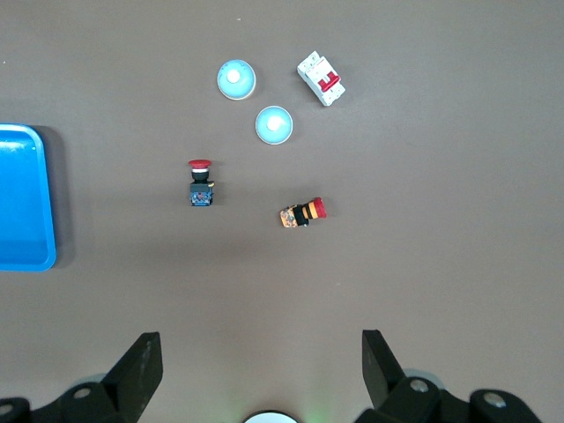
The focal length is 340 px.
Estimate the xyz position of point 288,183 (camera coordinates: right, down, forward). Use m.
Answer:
(0.008, -0.052, 0.610)

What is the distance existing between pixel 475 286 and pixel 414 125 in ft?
1.078

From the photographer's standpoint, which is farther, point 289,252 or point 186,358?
point 186,358

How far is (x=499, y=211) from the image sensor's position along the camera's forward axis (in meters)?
0.615

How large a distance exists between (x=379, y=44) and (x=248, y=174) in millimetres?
309

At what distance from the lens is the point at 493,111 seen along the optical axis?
0.579 meters

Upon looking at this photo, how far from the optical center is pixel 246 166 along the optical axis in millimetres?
606

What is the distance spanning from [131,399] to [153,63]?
1.892ft

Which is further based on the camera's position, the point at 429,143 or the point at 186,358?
the point at 186,358

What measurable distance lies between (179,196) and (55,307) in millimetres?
343

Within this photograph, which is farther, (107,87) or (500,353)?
(500,353)

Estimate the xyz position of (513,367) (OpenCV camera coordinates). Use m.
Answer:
(0.461, 0.310, 0.679)

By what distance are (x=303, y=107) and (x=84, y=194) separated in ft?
1.399

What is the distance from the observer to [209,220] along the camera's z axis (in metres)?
0.626

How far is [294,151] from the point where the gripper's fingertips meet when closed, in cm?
46.7

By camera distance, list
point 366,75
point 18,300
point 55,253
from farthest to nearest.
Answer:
point 18,300
point 55,253
point 366,75

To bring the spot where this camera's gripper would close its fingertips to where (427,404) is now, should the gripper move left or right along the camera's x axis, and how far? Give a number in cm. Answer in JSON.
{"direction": "right", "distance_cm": 5.1}

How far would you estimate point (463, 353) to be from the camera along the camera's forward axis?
0.674m

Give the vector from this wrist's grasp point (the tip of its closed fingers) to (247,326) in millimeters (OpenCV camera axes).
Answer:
(-62, 163, 505)

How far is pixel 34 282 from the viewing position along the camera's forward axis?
656 mm

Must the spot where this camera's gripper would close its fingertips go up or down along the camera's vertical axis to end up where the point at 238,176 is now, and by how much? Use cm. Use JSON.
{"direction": "up", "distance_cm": 12.4}

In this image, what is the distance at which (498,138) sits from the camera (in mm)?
588

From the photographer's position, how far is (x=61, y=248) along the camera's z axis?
2.102 ft

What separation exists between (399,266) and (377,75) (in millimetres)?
344

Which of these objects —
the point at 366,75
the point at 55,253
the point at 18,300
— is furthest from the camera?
the point at 18,300

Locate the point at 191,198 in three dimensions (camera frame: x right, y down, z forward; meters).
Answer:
(-0.160, -0.025, 0.590)

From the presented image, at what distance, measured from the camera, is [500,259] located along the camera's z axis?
633 mm
